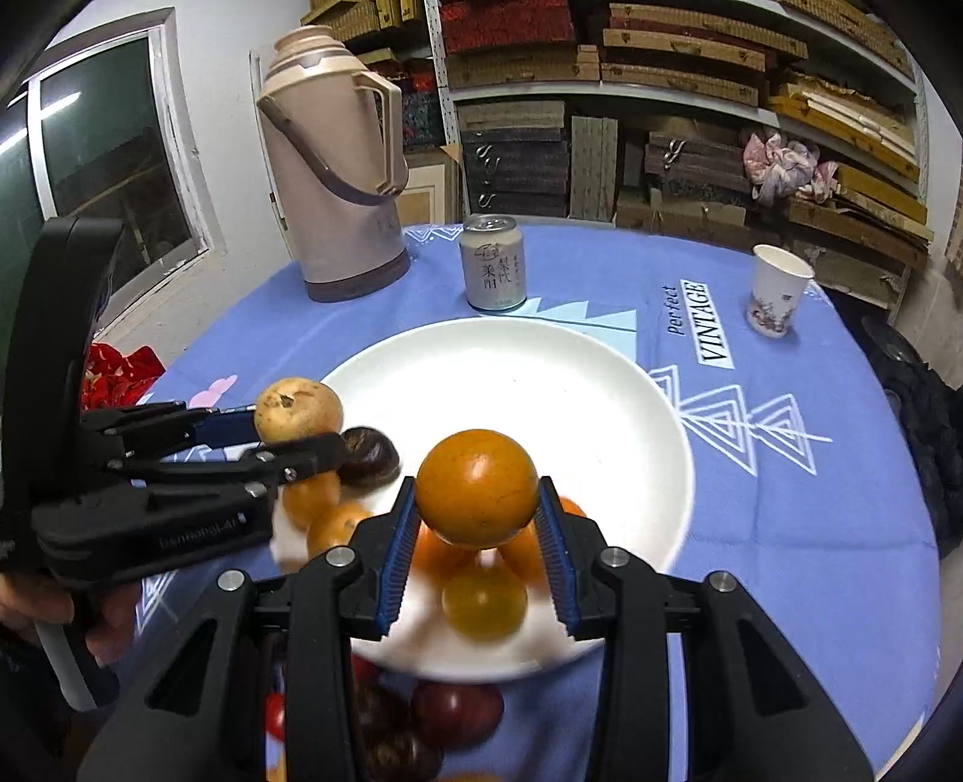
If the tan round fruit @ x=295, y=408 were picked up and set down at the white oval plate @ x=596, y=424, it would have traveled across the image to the right.
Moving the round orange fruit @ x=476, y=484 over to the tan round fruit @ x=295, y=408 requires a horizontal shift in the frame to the left.
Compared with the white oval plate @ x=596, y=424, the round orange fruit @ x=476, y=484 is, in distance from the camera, closer.
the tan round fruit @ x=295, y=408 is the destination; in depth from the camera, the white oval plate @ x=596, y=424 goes closer
